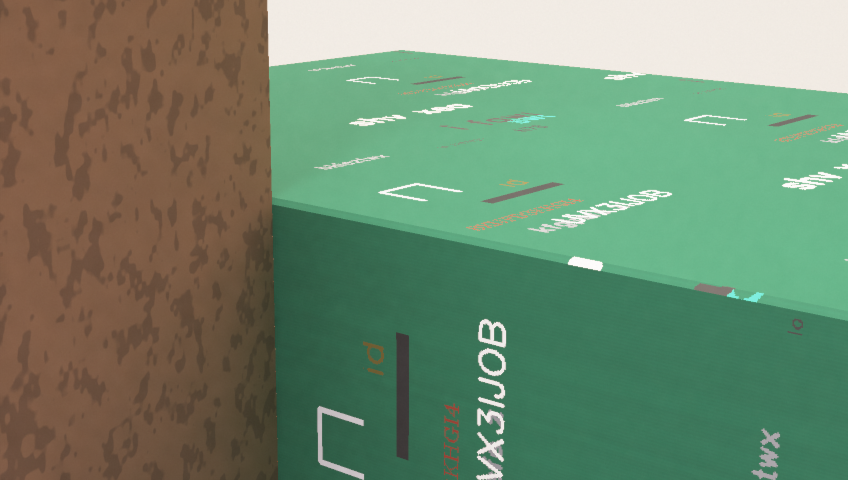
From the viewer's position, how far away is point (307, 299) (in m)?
0.198

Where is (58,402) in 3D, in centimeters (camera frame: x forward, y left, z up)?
(15.1, 3.9, -1.7)

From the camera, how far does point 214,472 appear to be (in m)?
0.188

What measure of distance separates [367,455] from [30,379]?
0.062 meters

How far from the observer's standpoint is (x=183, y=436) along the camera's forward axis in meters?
0.179

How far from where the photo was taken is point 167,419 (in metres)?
0.174

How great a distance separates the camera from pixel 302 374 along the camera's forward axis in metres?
0.202

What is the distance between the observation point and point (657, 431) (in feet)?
0.538

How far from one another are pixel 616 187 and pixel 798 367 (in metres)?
0.062

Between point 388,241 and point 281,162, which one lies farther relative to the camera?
point 281,162

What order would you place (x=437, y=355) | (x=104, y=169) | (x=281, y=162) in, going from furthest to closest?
(x=281, y=162) > (x=437, y=355) > (x=104, y=169)

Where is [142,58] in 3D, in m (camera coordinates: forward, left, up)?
(0.162, 0.032, 0.021)

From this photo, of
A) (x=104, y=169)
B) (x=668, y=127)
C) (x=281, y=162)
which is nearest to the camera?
(x=104, y=169)

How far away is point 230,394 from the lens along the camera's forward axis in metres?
0.191

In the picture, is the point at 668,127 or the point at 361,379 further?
the point at 668,127

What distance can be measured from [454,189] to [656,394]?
5.4cm

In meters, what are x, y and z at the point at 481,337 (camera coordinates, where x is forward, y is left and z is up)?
(0.179, -0.007, -0.012)

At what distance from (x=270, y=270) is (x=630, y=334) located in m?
0.059

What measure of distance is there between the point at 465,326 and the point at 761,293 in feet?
0.137

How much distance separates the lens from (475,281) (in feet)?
0.583

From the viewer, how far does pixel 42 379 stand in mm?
148

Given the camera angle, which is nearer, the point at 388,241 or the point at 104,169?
the point at 104,169

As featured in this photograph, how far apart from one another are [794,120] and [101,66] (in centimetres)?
15.7
